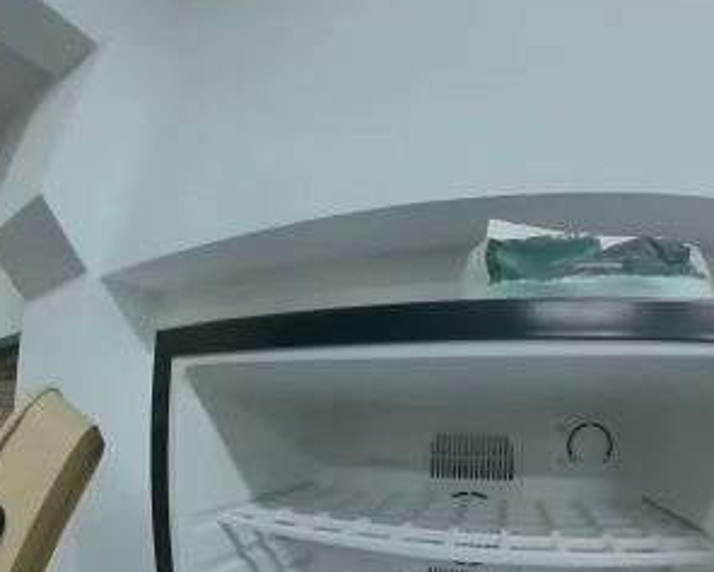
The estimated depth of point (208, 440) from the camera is 25 cm.
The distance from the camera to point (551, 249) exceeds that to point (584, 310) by 10 cm.
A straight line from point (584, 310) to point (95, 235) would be 97 cm long.
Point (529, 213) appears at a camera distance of 49 cm.
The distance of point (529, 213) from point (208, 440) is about 48 cm.
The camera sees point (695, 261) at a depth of 20 cm.
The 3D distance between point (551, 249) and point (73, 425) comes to 34 cm.
